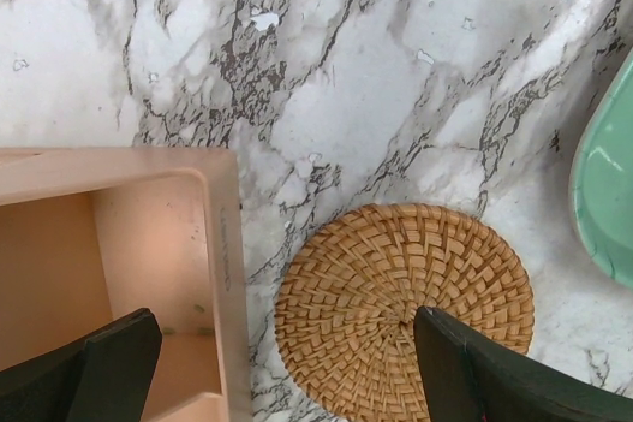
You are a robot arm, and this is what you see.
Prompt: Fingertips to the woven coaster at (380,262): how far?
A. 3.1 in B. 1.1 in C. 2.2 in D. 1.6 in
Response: C. 2.2 in

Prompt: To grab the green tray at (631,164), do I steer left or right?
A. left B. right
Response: B. right

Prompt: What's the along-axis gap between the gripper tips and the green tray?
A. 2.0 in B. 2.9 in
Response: A. 2.0 in

